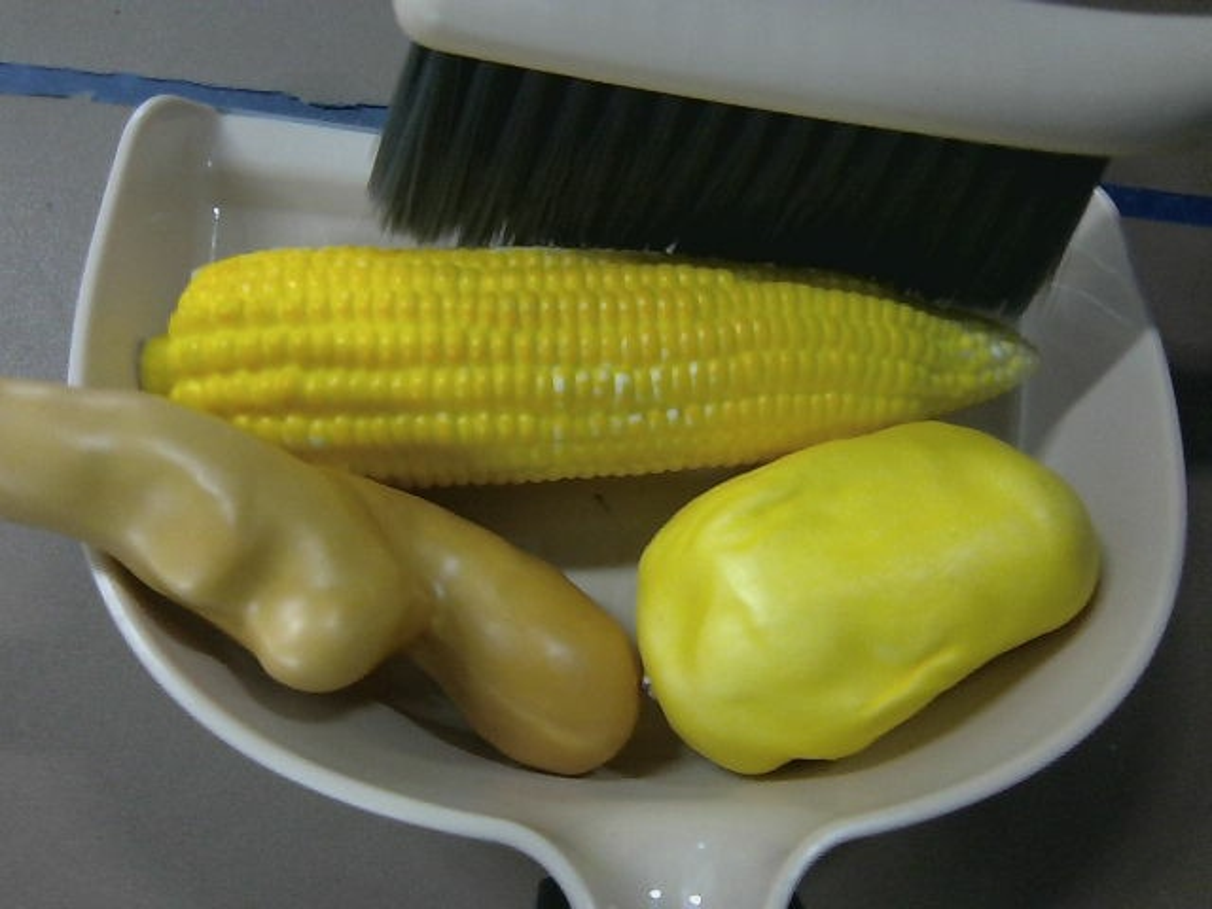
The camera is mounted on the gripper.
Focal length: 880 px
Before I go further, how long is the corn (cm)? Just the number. 18.6
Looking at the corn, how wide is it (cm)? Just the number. 4.5
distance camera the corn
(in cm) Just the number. 16.7
